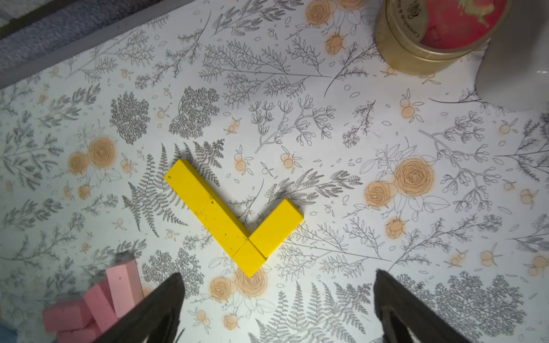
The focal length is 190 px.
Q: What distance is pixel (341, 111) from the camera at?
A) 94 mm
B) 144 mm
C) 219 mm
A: C
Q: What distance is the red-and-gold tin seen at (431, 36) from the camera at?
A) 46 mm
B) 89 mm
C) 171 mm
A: C
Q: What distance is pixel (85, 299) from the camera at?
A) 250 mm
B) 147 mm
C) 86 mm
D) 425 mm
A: A
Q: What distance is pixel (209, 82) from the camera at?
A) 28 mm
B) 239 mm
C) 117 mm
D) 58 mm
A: B
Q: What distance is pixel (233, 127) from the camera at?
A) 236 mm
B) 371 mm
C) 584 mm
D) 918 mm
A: A
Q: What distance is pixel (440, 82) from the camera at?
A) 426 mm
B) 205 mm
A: B
